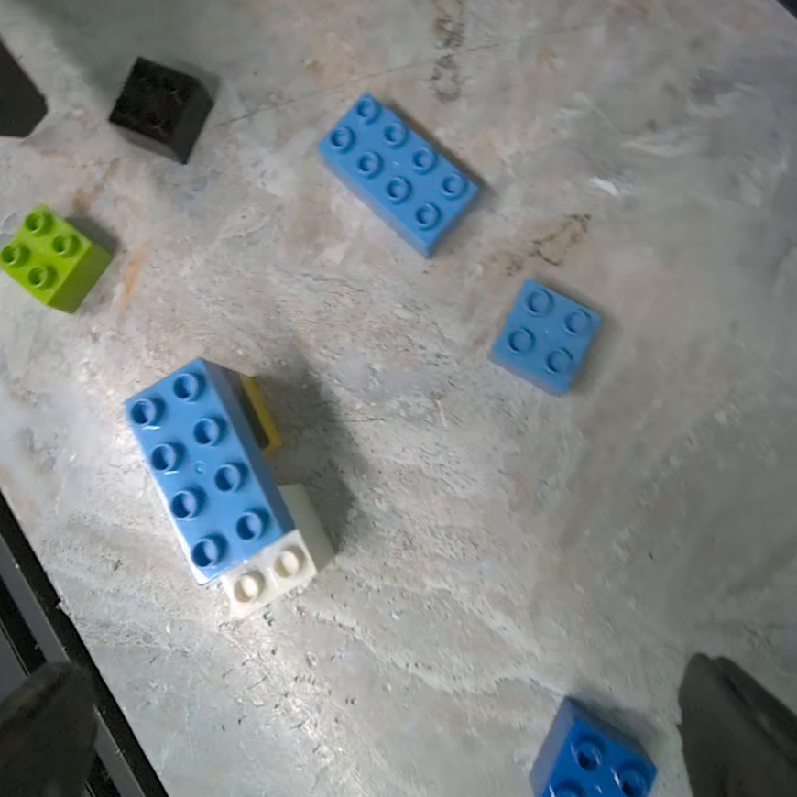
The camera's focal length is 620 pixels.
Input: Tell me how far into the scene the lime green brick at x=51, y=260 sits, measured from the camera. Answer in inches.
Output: 10.2 inches
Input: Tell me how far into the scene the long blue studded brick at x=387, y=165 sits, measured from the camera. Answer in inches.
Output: 9.8 inches
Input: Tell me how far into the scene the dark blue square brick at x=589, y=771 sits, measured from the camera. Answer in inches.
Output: 8.5 inches
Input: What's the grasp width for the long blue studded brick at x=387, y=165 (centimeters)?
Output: 3.2 centimeters
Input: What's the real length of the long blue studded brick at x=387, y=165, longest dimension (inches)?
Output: 2.4 inches
